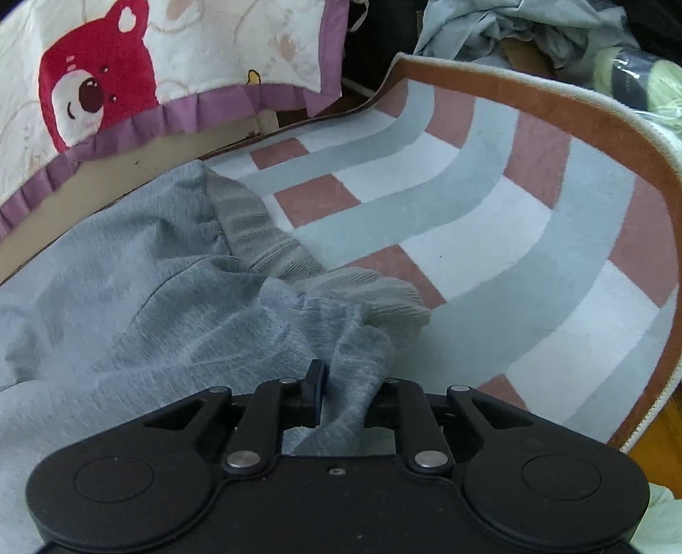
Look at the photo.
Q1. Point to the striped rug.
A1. (490,222)

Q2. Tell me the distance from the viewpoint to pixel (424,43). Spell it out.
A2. Two hundred fifty-seven millimetres

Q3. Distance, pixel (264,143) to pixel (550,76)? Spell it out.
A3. Three hundred sixty-seven millimetres

